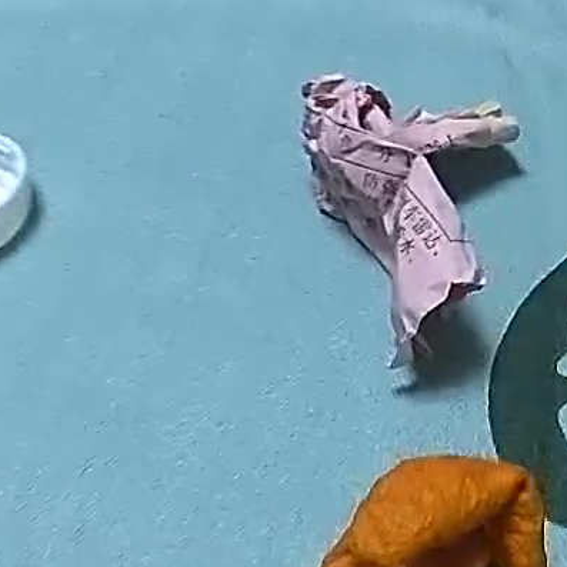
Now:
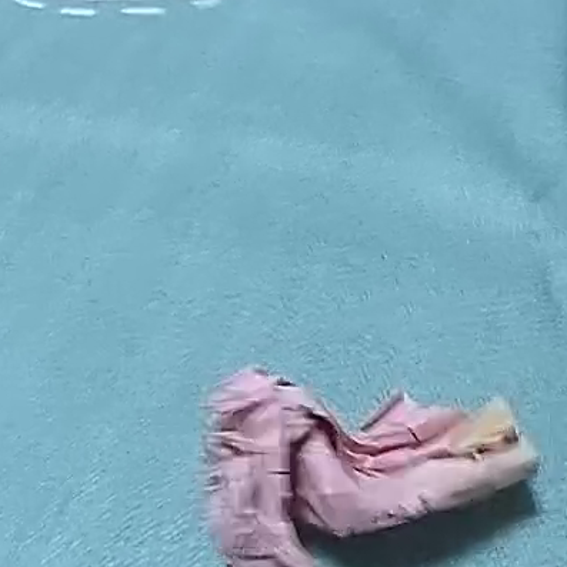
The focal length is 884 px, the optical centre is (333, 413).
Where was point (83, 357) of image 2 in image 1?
[191, 111]
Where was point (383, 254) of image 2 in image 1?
[392, 48]
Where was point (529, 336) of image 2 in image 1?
[500, 86]
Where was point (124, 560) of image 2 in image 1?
[245, 209]
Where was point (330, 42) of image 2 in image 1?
out of view
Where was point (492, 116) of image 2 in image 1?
out of view
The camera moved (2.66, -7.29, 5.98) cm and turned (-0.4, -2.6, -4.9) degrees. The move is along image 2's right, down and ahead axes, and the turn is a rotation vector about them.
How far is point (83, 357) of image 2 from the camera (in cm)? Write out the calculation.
Match in image 1: (191, 111)
Lens distortion: too large to triangulate
Depth: about 16.2 cm
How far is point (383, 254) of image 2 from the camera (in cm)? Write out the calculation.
Match in image 1: (392, 48)
Lens distortion: too large to triangulate
Depth: about 17.9 cm
